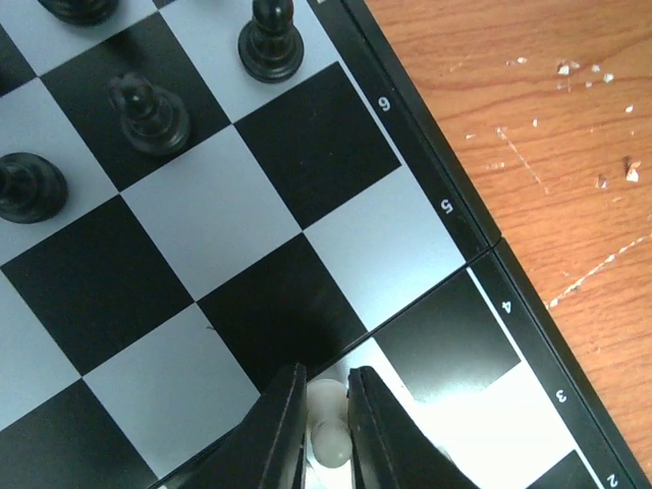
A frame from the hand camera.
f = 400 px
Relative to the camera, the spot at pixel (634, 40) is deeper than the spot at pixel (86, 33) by 4.0 cm.
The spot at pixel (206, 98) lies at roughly 9.6 cm from the camera.
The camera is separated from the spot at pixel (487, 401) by 11.0 cm.
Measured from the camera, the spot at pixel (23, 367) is 9.1 cm away.
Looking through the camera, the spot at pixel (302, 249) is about 10.1 cm away.
